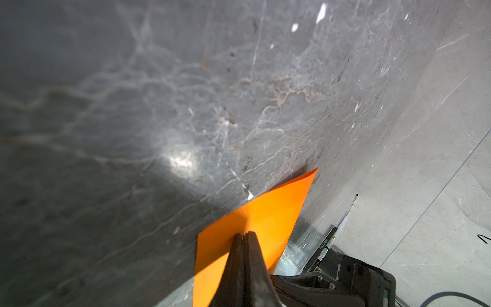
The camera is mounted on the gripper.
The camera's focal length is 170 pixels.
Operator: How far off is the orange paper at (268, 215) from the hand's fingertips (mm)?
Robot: Approximately 23 mm.
